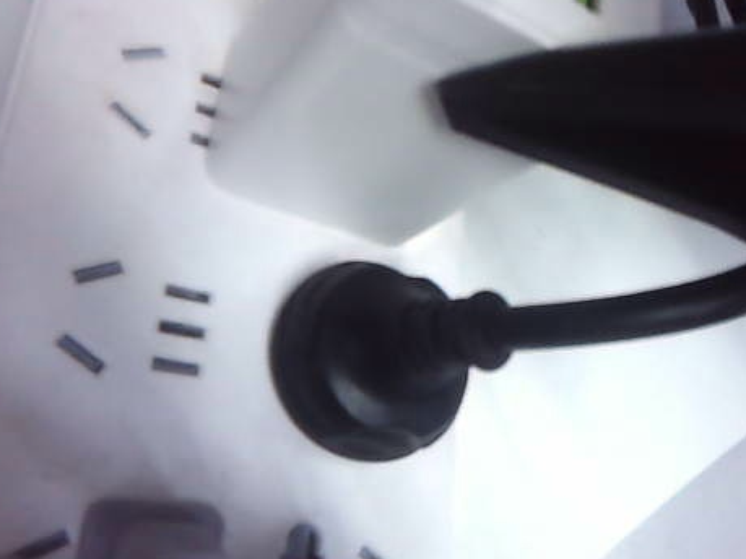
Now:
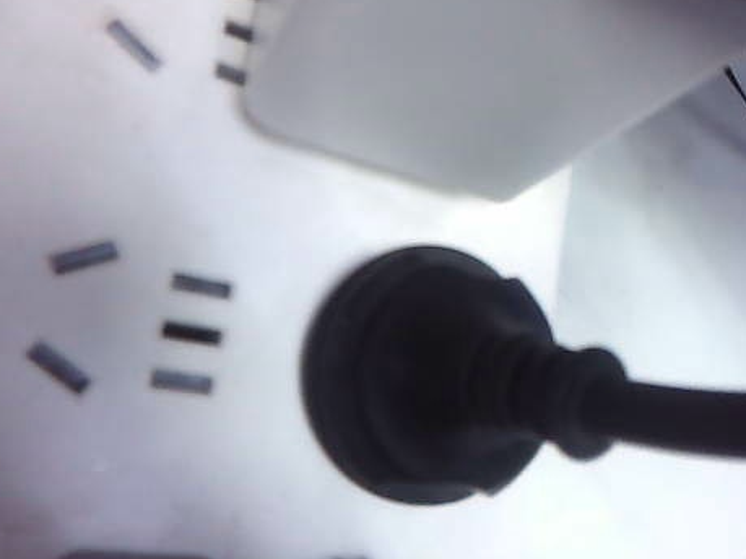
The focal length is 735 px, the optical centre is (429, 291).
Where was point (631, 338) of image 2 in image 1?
hidden
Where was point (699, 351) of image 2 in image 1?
hidden
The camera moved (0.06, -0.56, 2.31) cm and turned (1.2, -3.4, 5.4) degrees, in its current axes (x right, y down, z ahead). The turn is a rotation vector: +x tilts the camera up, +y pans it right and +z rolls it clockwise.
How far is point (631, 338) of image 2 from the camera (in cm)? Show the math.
Match in image 1: hidden, so can't triangulate
Estimated depth ≈ 18.8 cm
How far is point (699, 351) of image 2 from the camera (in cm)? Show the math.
Match in image 1: hidden, so can't triangulate
Estimated depth ≈ 19.9 cm
